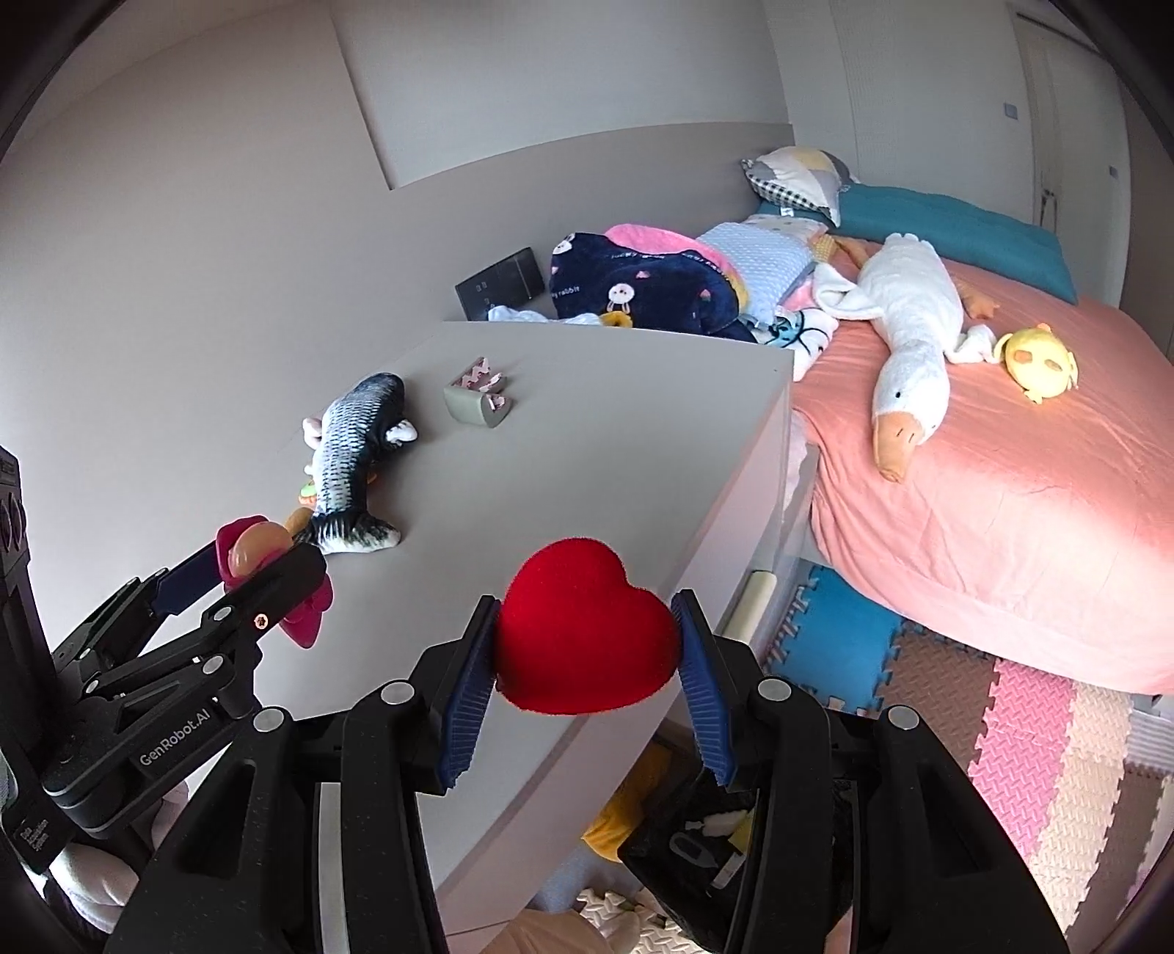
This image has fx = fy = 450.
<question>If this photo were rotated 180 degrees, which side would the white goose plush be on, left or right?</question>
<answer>left</answer>
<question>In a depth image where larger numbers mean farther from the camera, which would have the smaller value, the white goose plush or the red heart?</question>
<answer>the red heart</answer>
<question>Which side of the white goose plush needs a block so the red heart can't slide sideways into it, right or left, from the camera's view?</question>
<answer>left</answer>
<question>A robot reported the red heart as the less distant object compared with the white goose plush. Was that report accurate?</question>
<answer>yes</answer>
